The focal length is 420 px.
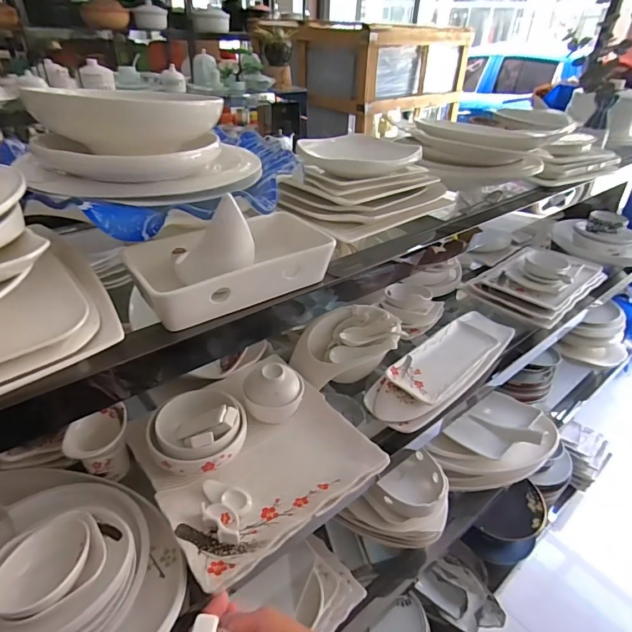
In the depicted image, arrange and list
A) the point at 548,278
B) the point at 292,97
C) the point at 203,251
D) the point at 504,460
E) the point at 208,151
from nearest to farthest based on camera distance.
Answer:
the point at 203,251 → the point at 208,151 → the point at 504,460 → the point at 548,278 → the point at 292,97

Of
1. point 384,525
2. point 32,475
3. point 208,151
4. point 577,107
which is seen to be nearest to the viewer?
point 208,151

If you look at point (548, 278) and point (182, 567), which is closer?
point (182, 567)

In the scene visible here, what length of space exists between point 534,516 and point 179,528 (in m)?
1.25

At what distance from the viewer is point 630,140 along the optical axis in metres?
1.45

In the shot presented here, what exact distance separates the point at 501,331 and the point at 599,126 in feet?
2.30

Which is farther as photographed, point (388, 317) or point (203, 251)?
point (388, 317)

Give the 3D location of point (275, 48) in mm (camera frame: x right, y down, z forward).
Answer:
(-219, -1456, 2300)

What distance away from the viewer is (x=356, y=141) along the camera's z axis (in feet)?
2.52

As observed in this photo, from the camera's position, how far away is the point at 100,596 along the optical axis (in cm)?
52.7

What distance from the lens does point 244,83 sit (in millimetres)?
2262

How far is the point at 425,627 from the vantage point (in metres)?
1.11

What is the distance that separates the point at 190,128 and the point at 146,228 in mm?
198

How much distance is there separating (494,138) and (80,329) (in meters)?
0.85

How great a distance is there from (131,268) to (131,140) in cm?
21.3

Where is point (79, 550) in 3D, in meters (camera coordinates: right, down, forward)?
(-0.296, 0.293, 0.527)

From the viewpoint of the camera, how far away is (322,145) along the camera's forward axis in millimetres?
764

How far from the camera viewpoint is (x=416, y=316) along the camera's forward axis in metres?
1.06

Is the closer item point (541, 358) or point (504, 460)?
point (504, 460)

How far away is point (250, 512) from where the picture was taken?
622 millimetres

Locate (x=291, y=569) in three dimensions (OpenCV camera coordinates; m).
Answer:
(-0.050, 0.511, 0.853)

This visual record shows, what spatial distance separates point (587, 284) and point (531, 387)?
1.213 feet

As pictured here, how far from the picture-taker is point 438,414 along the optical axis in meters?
0.82
